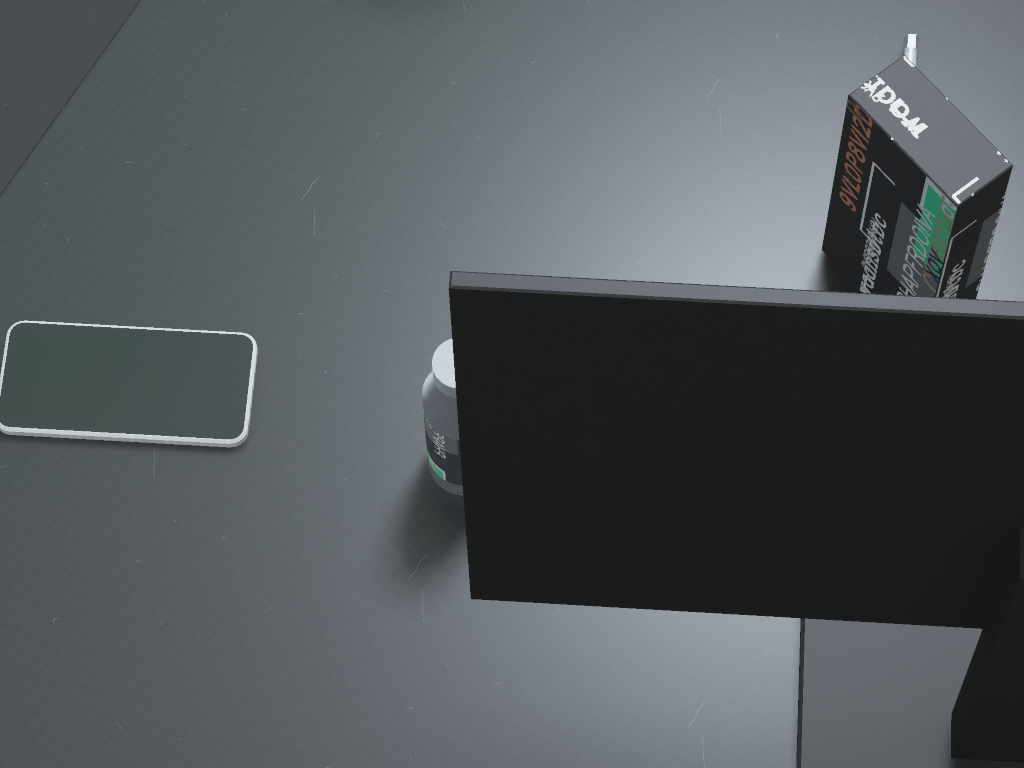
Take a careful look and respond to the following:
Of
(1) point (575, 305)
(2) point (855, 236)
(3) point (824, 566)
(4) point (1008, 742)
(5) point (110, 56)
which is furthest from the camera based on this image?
(5) point (110, 56)

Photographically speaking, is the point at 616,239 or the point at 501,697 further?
the point at 616,239

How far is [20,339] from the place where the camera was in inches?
69.24

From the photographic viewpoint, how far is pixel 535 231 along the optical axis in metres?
1.793

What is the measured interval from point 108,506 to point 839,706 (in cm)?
42.5

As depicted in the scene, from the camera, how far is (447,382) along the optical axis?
63.36 inches

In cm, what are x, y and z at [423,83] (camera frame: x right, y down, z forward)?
(-5.3, -18.1, 183.6)

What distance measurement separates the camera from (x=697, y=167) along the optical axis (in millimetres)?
1810

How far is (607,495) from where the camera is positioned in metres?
1.413

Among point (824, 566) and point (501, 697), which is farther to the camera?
point (501, 697)

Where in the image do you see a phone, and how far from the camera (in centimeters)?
(127, 383), 174.6 centimeters

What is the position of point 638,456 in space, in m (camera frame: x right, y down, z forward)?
(0.057, 0.033, 1.369)

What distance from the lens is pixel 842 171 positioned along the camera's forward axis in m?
1.690

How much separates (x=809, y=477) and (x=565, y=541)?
0.145m

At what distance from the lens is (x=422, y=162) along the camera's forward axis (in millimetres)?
1813

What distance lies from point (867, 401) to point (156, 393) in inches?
22.37

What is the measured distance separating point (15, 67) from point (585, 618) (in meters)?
1.278

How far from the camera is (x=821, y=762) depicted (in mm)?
1644
